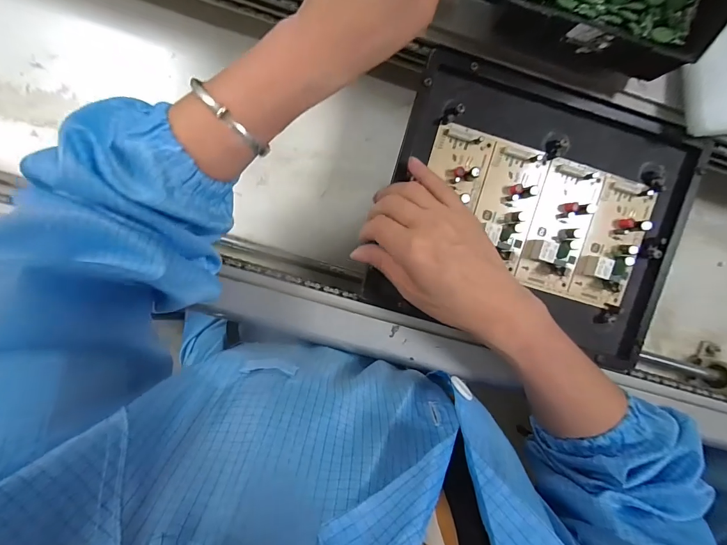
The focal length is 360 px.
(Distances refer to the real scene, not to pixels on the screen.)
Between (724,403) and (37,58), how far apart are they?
0.83m

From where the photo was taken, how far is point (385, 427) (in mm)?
220

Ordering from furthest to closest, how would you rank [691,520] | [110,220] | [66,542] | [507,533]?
1. [691,520]
2. [110,220]
3. [507,533]
4. [66,542]

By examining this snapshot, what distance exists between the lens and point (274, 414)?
206 millimetres

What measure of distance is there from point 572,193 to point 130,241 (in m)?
0.37

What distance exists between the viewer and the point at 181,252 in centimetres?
23.9

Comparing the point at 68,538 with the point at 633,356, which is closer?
the point at 68,538

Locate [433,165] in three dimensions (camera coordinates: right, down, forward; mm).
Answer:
(65, -100, 332)

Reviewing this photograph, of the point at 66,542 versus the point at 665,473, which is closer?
the point at 66,542

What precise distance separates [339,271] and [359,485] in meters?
0.25

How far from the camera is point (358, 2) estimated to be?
206 millimetres

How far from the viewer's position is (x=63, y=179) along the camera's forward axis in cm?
18.5

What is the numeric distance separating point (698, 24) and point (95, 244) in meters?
0.44

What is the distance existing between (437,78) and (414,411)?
281mm

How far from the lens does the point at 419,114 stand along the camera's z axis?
1.064ft

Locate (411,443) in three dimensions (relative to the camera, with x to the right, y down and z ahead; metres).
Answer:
(0.030, 0.107, 0.224)

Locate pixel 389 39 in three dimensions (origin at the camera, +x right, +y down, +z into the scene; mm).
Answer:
(16, -148, 224)

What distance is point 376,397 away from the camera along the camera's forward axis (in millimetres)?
247

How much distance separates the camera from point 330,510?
0.17 meters

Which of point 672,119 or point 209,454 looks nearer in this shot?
point 209,454

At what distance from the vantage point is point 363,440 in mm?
208

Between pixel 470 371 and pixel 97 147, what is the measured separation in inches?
13.24

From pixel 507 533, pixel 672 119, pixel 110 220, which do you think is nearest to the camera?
pixel 507 533
